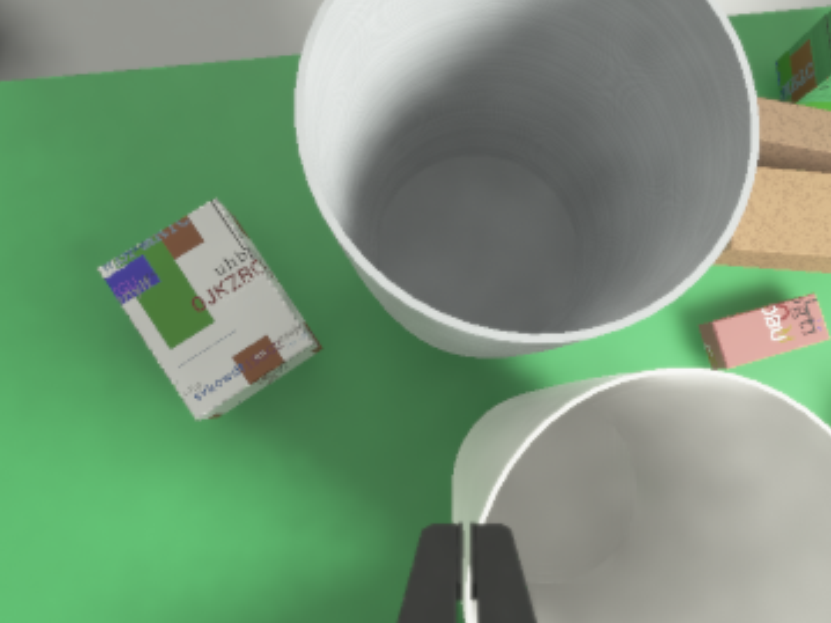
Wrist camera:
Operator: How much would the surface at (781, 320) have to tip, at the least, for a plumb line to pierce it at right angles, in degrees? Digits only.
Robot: 0
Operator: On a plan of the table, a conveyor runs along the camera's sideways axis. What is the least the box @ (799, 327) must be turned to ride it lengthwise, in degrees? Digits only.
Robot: 15
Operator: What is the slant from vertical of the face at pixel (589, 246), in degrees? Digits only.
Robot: 5
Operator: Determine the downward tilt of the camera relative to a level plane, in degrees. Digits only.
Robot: 82
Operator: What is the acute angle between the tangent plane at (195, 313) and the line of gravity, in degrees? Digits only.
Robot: 90
